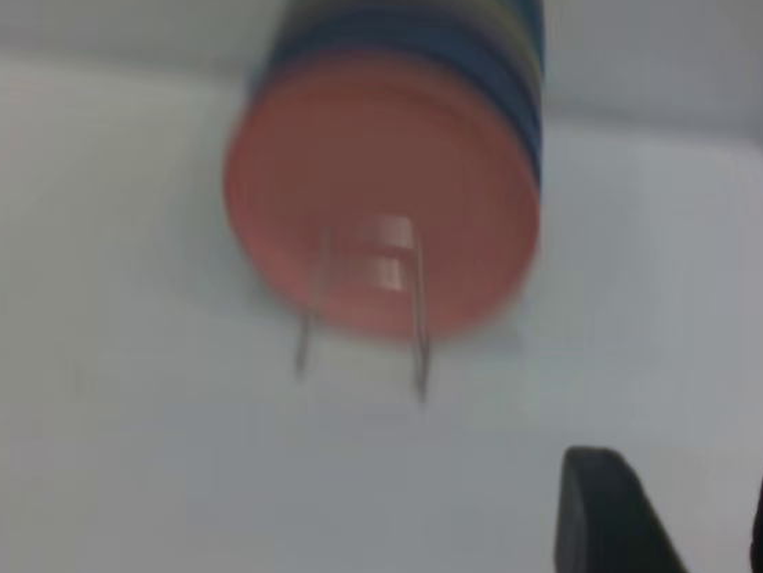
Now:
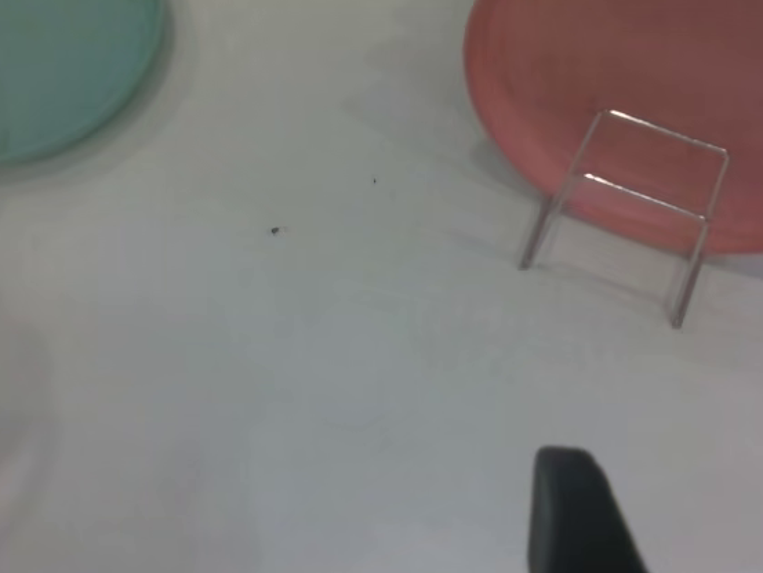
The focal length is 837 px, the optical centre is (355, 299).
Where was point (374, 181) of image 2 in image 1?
[161, 325]
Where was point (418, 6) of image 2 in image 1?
[181, 197]
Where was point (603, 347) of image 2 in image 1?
[370, 422]
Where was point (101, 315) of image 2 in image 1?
out of view
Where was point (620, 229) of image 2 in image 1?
[366, 334]
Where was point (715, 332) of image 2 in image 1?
[451, 397]
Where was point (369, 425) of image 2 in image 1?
[180, 520]
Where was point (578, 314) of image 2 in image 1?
[346, 400]
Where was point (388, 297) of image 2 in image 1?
[185, 413]
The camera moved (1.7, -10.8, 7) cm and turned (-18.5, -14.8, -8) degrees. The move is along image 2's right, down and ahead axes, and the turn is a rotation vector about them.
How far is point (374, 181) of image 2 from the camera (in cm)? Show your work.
In image 1: (161, 325)
Lens distortion: small
Corrected for the turn = (161, 325) rotated by (18.5, 14.8, 8) degrees = (396, 37)
Disparity in y = 37 - 181 = -144 px
Pixels from centre = 37 - 299 = -262 px
Depth = (focal length * move down - pixels from centre * move ahead) / disparity = (837 * (-10.8) - (-262) * 7) / (-144) = (-9039.6 - (-1834)) / (-144) = -7205.6 / (-144) = 50.0 cm
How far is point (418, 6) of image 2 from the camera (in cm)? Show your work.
In image 1: (181, 197)
Lens distortion: small
Corrected for the turn = (181, 197) rotated by (18.5, 14.8, 8) degrees = (432, -106)
Disparity in y = -106 - 6 = -112 px
Pixels from centre = -106 - 299 = -405 px
Depth = (focal length * move down - pixels from centre * move ahead) / disparity = (837 * (-10.8) - (-405) * 7) / (-112) = (-9039.6 - (-2835)) / (-112) = -6204.6 / (-112) = 55.4 cm
